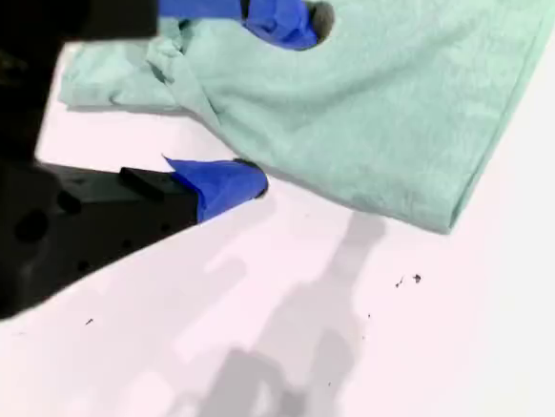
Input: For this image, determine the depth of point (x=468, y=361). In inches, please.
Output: 5.4 in
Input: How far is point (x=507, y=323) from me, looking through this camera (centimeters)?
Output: 13.3 cm
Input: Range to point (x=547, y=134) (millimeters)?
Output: 141 mm
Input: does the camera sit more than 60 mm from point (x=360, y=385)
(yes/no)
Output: yes
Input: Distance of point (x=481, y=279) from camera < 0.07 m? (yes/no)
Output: no
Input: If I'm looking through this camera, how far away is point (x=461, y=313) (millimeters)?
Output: 141 mm
